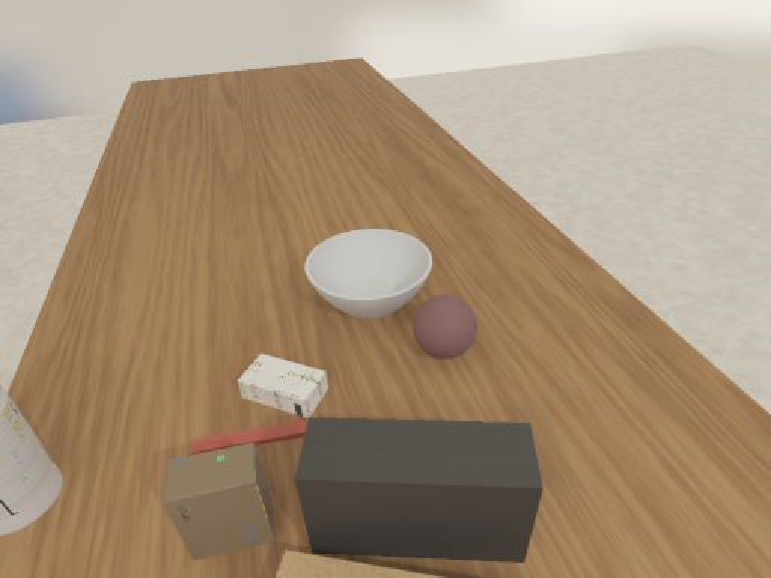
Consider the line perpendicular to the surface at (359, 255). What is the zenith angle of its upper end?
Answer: 56 degrees
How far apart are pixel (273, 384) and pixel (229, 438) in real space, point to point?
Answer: 5.2 centimeters
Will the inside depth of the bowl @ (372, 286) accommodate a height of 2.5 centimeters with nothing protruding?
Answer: Yes
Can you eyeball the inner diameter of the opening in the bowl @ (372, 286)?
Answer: 11.9 centimeters
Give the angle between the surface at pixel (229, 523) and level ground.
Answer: 90 degrees
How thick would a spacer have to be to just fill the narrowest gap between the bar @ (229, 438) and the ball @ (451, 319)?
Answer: 10.4 centimeters
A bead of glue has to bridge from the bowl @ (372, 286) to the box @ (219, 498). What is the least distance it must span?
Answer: 17.4 centimeters
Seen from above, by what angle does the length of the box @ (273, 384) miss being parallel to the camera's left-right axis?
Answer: 22 degrees
